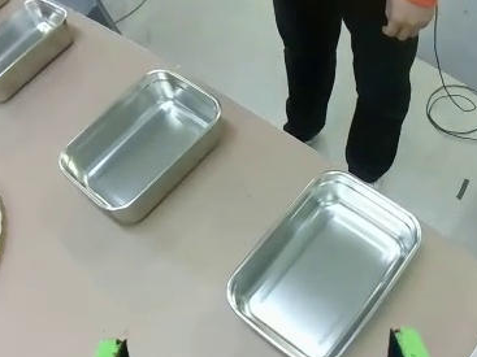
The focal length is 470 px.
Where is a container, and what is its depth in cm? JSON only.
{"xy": [313, 282], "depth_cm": 49.0}
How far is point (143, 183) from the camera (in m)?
0.568
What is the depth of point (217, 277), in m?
0.504
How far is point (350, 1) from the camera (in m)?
0.857
